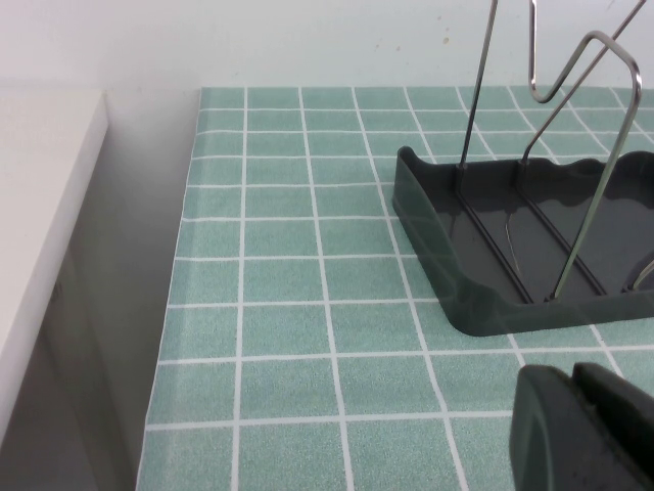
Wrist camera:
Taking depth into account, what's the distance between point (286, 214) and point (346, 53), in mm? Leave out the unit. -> 226
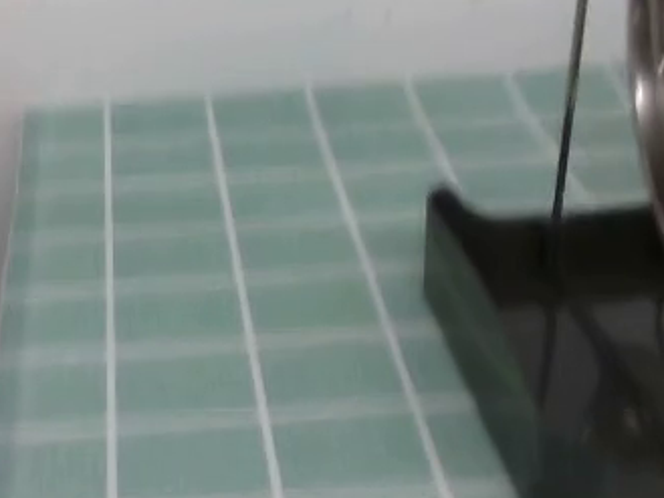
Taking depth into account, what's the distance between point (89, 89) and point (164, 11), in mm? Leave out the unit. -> 58
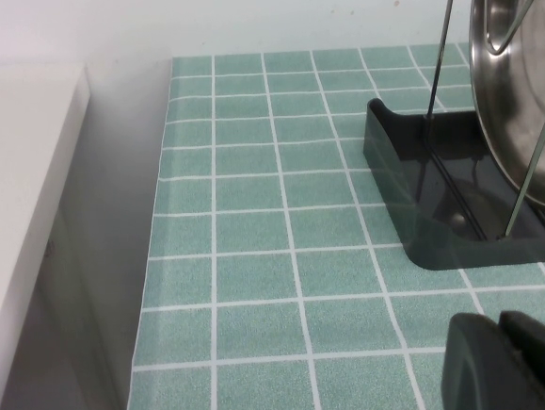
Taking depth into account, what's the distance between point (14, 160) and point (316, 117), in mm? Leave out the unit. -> 259
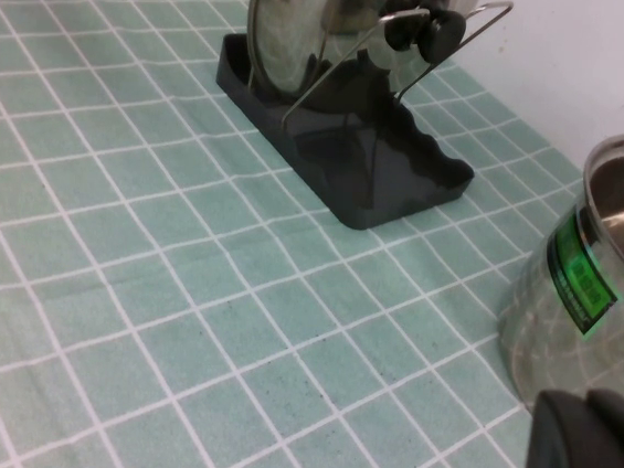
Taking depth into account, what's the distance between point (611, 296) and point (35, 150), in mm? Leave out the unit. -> 375
